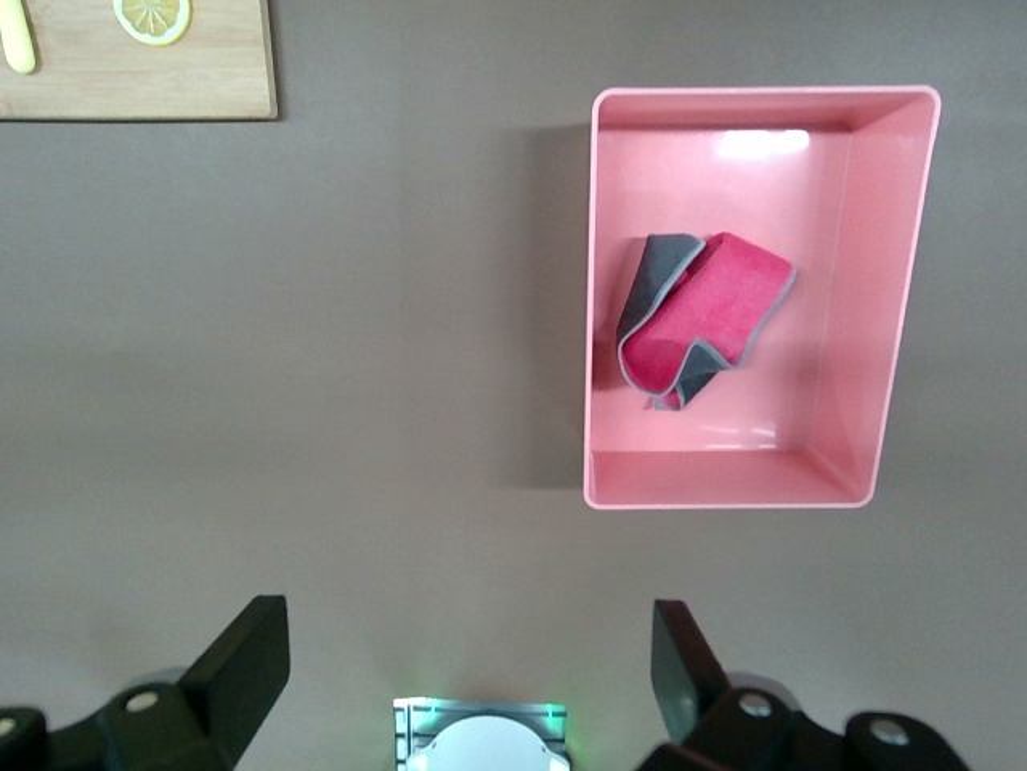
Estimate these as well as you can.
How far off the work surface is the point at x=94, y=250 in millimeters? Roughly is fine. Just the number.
0
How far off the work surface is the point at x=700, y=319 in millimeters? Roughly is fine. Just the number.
30
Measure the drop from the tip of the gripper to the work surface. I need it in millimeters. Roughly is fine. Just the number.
426
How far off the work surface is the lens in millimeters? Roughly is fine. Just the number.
566
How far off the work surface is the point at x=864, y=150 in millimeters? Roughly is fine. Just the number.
18
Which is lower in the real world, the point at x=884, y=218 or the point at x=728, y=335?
point at x=728, y=335
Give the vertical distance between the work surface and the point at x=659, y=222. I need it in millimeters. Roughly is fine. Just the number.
0
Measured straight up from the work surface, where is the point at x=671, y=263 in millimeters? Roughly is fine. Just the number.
35
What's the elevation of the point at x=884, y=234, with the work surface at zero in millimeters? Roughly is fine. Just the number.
63
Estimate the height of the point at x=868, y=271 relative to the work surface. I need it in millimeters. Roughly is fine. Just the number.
49
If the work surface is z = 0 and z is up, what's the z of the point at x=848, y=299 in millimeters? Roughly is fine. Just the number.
26
